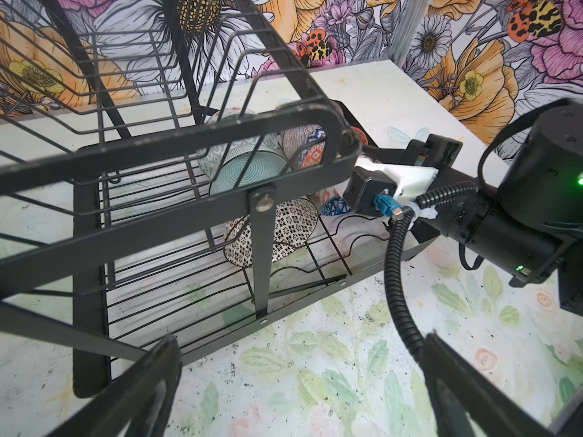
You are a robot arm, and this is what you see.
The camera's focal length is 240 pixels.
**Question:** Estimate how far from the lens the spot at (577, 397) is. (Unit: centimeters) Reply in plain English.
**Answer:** The estimated depth of the spot at (577, 397) from the camera is 29.8 cm.

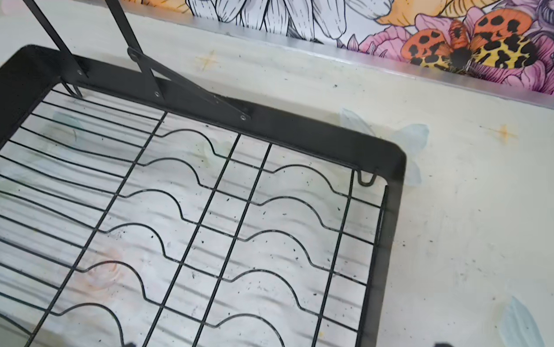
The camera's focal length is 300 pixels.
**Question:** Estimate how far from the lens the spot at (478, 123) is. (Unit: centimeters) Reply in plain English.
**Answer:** The estimated depth of the spot at (478, 123) from the camera is 34.7 cm.

